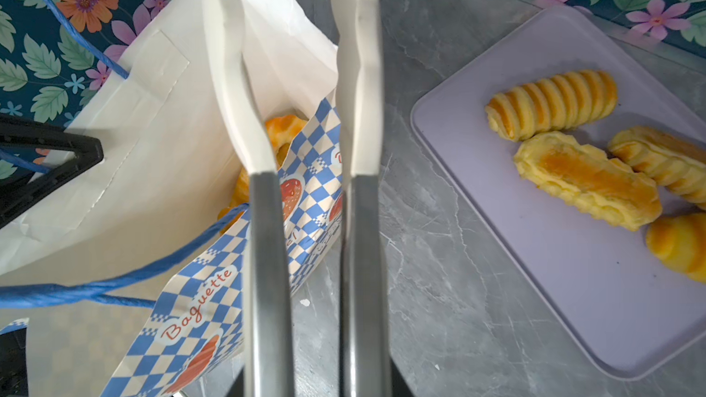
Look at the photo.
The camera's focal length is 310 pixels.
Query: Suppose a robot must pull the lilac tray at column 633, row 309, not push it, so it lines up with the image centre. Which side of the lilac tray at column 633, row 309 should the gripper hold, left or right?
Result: Left
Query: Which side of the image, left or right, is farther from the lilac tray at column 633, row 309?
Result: Left
